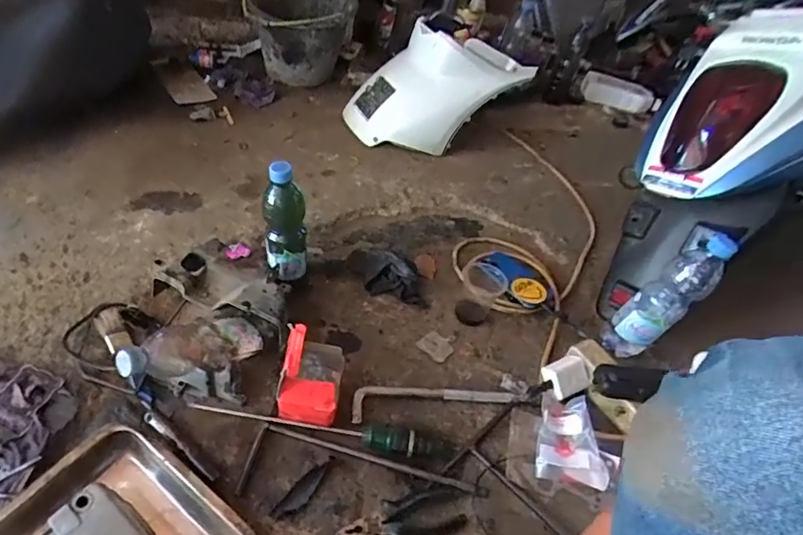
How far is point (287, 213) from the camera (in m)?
0.772
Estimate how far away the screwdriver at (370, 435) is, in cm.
68.4
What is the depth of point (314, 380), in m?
0.638
